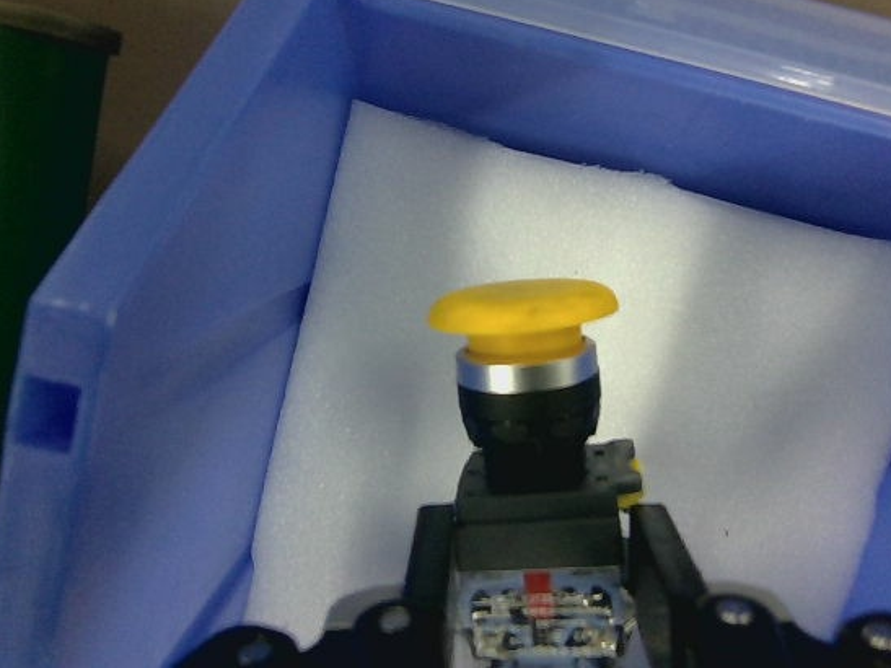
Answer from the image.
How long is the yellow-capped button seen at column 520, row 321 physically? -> 3.4 centimeters
